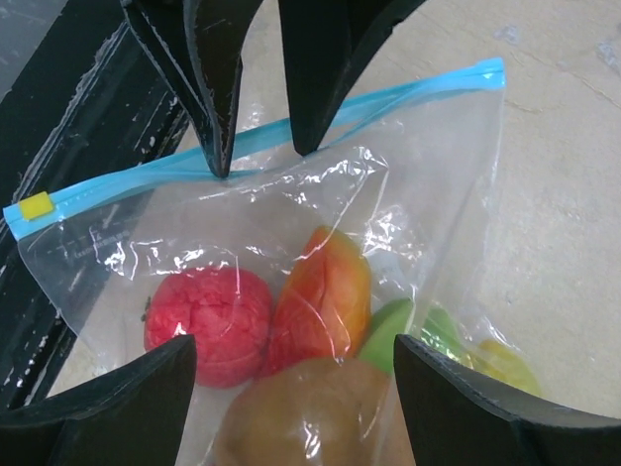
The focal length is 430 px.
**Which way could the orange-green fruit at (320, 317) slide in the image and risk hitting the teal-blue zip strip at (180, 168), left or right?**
left

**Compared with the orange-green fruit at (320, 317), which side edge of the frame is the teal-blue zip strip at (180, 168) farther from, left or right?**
right

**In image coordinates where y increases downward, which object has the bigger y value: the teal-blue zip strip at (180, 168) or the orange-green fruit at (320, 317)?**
the orange-green fruit

